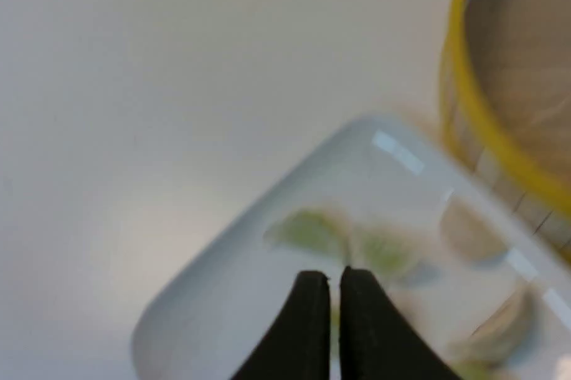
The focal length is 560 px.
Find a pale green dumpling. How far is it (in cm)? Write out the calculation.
Pixel: (309, 232)
Endpoints: (277, 223), (347, 242)
Apparent size = sqrt((347 - 277)^2 + (242 - 223)^2) = 73 px
Physical size: about 5.2 cm
Depth = focal length * physical size / apparent size = 560 * 5.2 / 73 = 39.9 cm
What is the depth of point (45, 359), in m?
0.402
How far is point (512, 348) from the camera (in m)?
0.343
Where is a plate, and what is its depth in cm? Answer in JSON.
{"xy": [378, 175], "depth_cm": 40.7}
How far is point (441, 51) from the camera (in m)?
0.448
